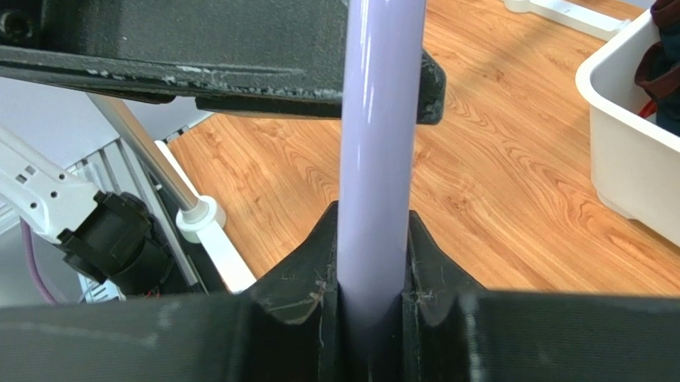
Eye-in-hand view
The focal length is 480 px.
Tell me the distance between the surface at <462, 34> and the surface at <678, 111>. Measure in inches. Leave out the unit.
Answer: 15.9
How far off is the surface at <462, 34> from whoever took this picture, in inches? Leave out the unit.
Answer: 29.3
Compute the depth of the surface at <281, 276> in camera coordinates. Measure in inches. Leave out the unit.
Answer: 3.7
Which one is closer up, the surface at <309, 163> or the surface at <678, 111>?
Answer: surface at <678, 111>
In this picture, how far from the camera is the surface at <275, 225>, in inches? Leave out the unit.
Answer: 24.5
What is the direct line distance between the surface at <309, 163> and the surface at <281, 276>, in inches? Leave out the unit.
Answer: 22.9
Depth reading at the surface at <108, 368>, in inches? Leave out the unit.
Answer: 1.3
